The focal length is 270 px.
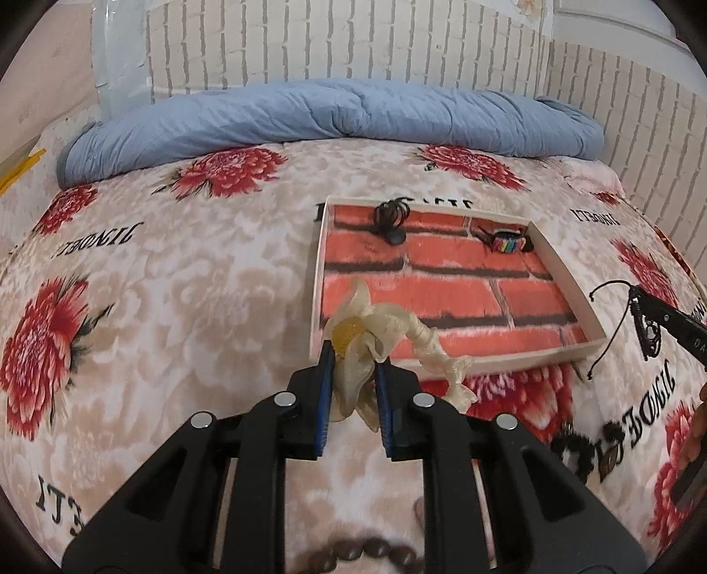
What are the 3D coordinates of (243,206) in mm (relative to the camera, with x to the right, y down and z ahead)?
(-171, -117, 392)

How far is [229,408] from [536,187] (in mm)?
758

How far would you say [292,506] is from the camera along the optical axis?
0.138 m

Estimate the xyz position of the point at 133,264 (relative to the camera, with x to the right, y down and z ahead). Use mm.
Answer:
(-304, -23, 287)

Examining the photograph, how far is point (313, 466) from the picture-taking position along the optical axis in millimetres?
162

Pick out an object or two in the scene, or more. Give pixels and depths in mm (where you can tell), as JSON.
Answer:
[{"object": "black scrunchie", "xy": [574, 454]}, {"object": "dark brown bead bracelet", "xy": [362, 549]}, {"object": "shallow white tray", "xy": [315, 282]}, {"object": "floral bedspread", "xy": [176, 273], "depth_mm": 280}, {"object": "rainbow-striped bracelet", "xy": [508, 242]}, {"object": "rolled blue duvet", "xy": [336, 119], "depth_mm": 600}]

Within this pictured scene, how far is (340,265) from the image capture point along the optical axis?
305 mm

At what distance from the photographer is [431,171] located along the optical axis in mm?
523

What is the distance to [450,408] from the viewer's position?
0.072m

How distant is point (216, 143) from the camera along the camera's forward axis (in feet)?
1.835

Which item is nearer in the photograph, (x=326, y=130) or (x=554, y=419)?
(x=554, y=419)

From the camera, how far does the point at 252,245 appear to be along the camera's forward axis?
0.324 meters

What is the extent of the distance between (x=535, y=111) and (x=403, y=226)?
811mm

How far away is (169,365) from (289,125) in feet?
1.984

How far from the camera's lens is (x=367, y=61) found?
81.1 cm

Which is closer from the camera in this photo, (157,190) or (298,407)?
(298,407)

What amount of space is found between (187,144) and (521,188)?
0.826 m

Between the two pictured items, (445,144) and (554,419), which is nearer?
(554,419)
